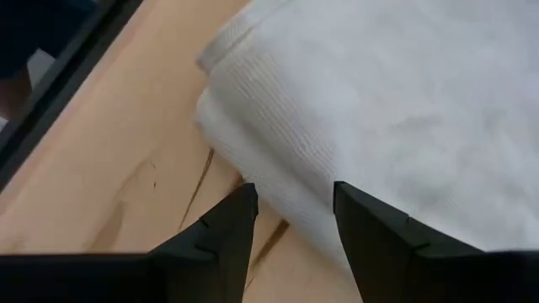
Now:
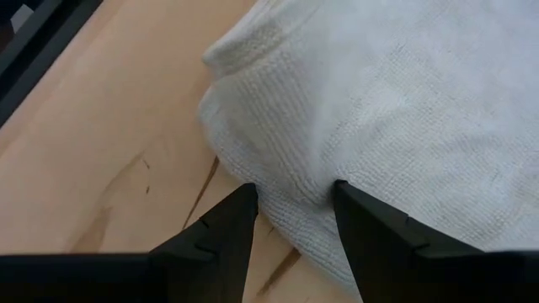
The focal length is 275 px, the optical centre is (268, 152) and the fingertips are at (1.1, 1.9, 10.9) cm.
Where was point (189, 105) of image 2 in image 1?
[186, 112]
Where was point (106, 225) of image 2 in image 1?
[123, 215]
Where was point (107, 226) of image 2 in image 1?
[123, 216]
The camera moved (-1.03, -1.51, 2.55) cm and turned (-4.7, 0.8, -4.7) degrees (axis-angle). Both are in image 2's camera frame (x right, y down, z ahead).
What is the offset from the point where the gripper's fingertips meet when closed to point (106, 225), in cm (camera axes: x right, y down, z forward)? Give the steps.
In image 1: (123, 215)
Lens distortion: small
With the camera's turn undone = (123, 215) rotated by (4.7, -0.8, 4.7) degrees = (116, 180)
Shift in y = 180 - 225 = -45 px
Pixels from centre = 180 - 152 = 28 px
Depth = (focal length × move down - pixels from centre × move ahead) / shift = (275 × (-1.51) - 28 × 2.55) / (-45) = (-415.25 - 71.4) / (-45) = -486.65 / (-45) = 10.8 cm
Right of the camera = (x - centre x) × depth / focal length = (106 - 268) × 10.8 / 275 = -6.4 cm
Down from the camera = (y - centre y) × depth / focal length = (225 - 152) × 10.8 / 275 = 2.9 cm
From the fingertips = (right, down, depth) - fingertips = (-6.4, 2.9, 10.8) - (1.1, 1.9, 10.9) = (-7.5, 1.0, -0.1) cm
Between the fingers? no
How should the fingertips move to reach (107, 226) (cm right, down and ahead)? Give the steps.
In image 1: (123, 216)
Lens distortion: small
With the camera's turn undone = (123, 216) rotated by (4.7, -0.8, 4.7) degrees = (116, 181)
Shift in y = 181 - 226 = -45 px
Pixels from centre = 181 - 152 = 29 px
Depth = (focal length × move down - pixels from centre × move ahead) / shift = (275 × (-1.51) - 29 × 2.55) / (-45) = (-415.25 - 73.95) / (-45) = -489.2 / (-45) = 10.9 cm
Right of the camera = (x - centre x) × depth / focal length = (107 - 268) × 10.9 / 275 = -6.4 cm
Down from the camera = (y - centre y) × depth / focal length = (226 - 152) × 10.9 / 275 = 2.9 cm
From the fingertips = (right, down, depth) - fingertips = (-6.4, 2.9, 10.9) - (1.1, 1.9, 10.9) = (-7.5, 1.0, 0.0) cm
Between the fingers? no
